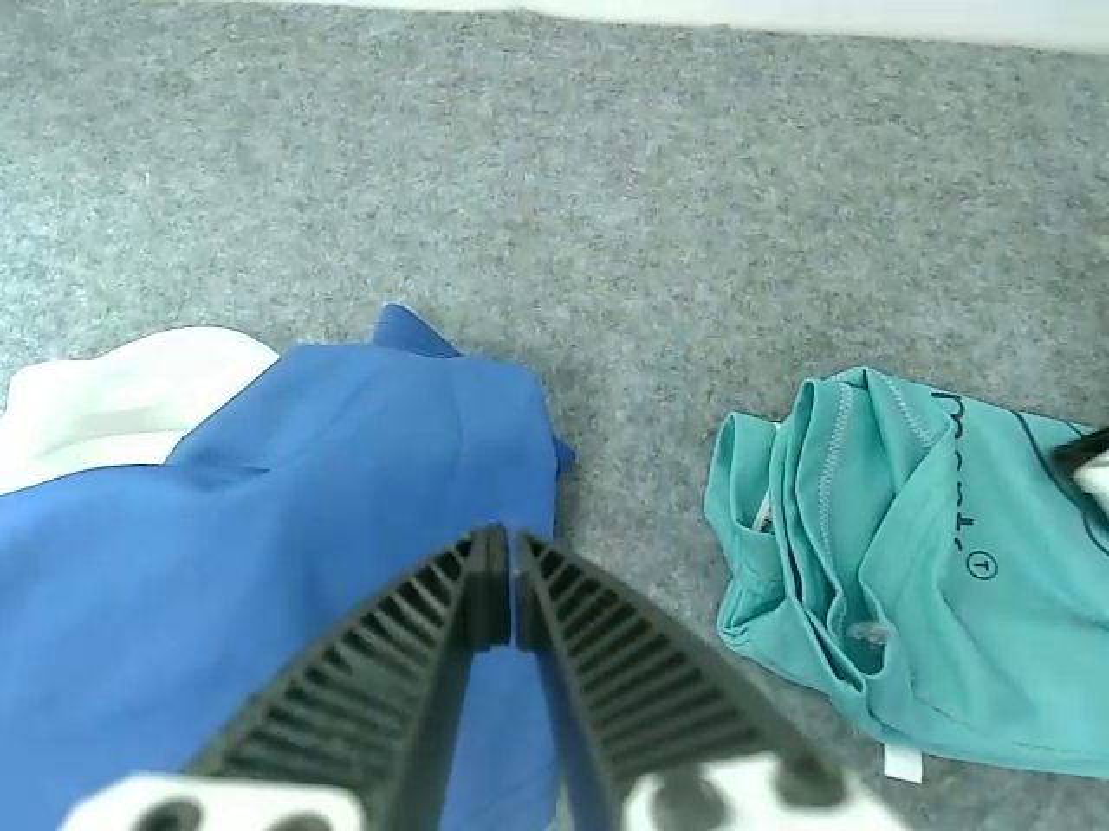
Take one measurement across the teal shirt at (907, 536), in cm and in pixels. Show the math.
True size ≈ 13.8 cm
Opposite edges: (907, 381), (907, 743)
Apparent size = 743 − 381 = 362 px
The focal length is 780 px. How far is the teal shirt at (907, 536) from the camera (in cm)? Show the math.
Distance from the camera = focal length × true size ÷ apparent size = 780 × 13.8 ÷ 362 = 29.7 cm
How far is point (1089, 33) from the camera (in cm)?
39.4
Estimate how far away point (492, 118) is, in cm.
40.1
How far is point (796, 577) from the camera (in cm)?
29.9
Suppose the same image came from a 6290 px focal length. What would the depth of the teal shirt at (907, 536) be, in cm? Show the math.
Distance from the camera = focal length × true size ÷ apparent size = 6290 × 13.8 ÷ 362 = 239.8 cm
